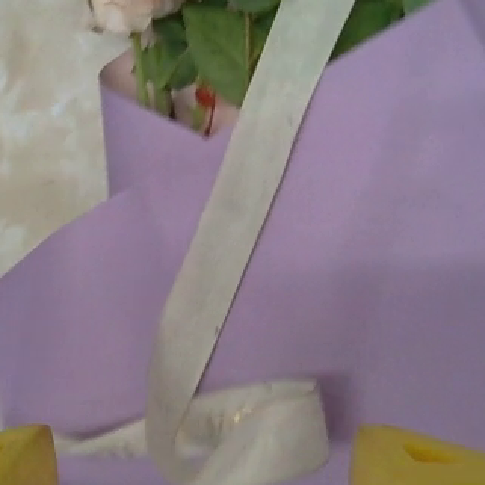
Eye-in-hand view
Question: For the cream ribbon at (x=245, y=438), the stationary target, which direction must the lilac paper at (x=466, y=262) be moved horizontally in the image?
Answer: left

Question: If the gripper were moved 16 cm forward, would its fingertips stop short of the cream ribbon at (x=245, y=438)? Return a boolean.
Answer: false

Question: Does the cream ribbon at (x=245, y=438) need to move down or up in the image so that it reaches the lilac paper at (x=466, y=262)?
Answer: up

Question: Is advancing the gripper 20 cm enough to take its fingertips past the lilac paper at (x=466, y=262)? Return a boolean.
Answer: true

